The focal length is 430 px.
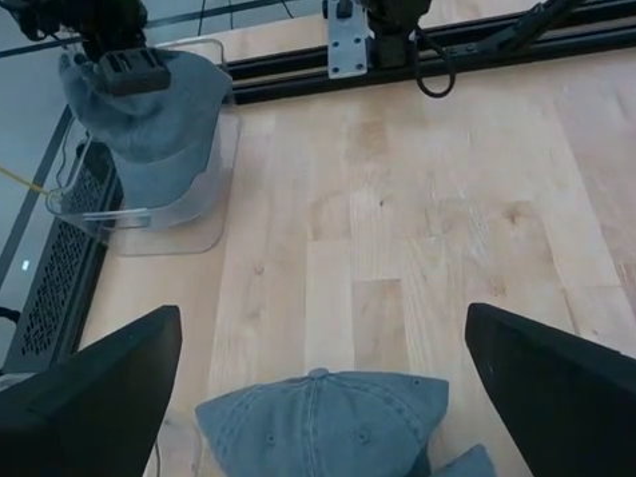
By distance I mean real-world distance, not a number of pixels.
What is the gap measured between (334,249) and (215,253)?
135 millimetres

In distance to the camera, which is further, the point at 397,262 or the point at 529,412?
the point at 397,262

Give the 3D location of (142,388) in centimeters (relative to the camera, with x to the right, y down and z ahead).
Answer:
(-3.4, 2.9, 8.1)

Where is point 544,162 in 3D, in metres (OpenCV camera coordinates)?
(0.240, -0.081, 0.483)

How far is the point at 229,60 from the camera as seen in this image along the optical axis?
654 millimetres

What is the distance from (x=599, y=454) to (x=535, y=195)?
17.15 inches

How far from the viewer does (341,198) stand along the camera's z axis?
0.499 meters

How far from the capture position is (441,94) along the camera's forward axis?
54.7cm

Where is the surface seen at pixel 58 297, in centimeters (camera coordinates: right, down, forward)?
(-29.1, 6.6, 45.7)

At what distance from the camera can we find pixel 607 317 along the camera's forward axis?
0.390 metres

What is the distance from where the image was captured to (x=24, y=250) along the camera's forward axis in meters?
1.637

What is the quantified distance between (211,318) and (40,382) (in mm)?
391

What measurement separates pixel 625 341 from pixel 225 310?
357 mm

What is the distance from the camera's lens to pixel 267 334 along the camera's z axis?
0.426 metres

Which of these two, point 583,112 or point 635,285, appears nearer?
point 635,285

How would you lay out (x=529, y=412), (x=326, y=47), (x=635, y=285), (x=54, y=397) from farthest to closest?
(x=326, y=47) → (x=635, y=285) → (x=529, y=412) → (x=54, y=397)

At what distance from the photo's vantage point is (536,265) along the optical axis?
0.423 m

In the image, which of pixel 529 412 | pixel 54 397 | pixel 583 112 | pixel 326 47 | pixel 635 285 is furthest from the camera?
pixel 326 47

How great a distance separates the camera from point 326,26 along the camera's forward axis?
2.172ft

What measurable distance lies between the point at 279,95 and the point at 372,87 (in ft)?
0.412

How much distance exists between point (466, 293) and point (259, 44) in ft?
1.610

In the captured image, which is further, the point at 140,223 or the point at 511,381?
the point at 140,223

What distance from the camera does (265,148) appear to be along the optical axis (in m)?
0.558
